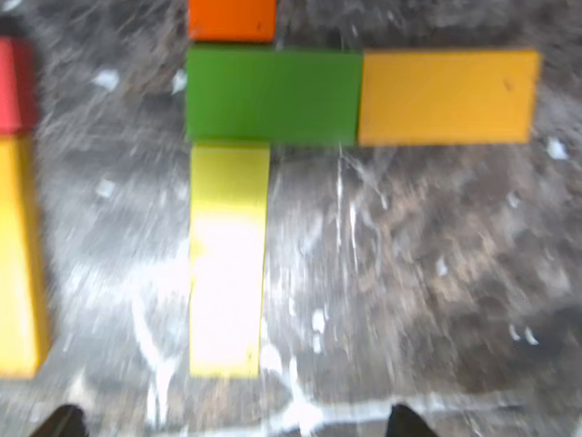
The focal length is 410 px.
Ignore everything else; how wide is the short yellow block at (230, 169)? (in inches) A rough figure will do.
1 inch
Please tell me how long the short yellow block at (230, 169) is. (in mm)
91 millimetres
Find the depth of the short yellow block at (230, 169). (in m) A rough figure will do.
0.15 metres
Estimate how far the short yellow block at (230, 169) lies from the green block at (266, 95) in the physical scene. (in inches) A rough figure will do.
1 inch
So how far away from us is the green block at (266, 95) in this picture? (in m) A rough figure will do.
0.14 metres
